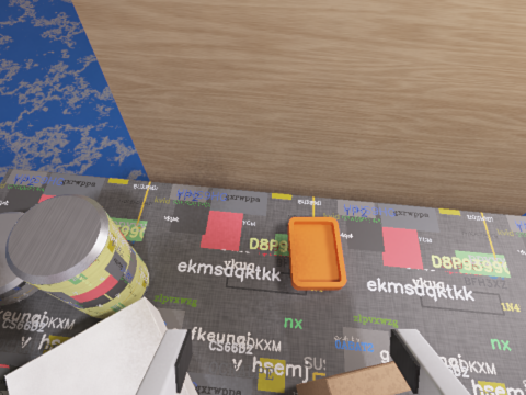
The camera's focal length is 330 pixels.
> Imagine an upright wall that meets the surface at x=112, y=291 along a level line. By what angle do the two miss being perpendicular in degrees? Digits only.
90
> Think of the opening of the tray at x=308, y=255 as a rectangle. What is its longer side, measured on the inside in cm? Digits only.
6.5
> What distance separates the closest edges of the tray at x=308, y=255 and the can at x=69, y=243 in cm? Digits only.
13.9
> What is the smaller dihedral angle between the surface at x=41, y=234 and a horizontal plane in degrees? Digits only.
0
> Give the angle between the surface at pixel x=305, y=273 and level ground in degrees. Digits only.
0
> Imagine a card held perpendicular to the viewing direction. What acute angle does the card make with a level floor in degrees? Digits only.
31
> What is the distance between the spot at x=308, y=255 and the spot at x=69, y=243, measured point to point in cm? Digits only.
21.8
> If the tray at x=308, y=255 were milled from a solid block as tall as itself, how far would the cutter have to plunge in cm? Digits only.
0.8
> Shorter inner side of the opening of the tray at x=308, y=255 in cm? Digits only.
4.3
